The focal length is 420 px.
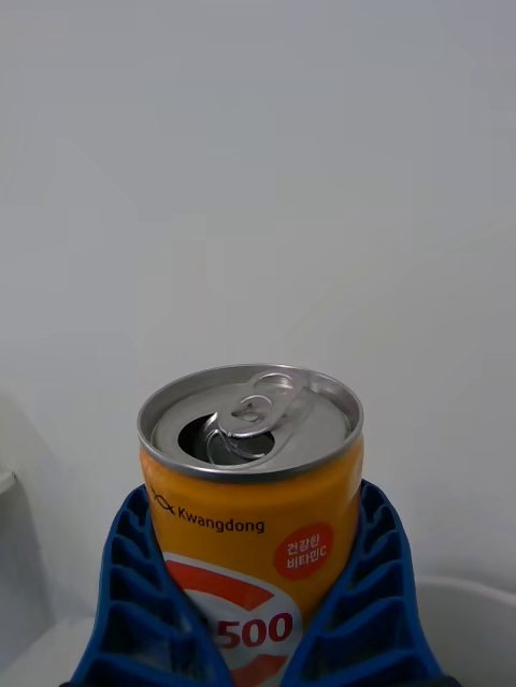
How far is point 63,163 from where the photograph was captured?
1.160 feet

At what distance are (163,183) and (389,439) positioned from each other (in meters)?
0.230

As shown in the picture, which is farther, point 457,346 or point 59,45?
point 59,45

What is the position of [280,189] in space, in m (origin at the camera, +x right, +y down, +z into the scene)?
(0.014, -0.091, 0.246)

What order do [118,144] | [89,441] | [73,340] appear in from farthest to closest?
1. [89,441]
2. [73,340]
3. [118,144]

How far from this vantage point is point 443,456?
24.0 centimetres

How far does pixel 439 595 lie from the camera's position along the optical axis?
246 mm

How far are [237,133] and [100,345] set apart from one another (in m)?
0.251

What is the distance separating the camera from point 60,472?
586mm

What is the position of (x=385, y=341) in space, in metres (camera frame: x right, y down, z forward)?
(0.073, -0.001, 0.238)

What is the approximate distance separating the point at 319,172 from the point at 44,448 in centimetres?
54.4

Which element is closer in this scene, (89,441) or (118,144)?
(118,144)

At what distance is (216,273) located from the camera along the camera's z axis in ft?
0.965

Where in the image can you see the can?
(253,505)

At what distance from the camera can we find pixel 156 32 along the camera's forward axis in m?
0.261

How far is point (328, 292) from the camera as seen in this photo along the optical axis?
250mm

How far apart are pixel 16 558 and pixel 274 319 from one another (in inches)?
33.43

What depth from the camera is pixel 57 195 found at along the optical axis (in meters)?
0.373
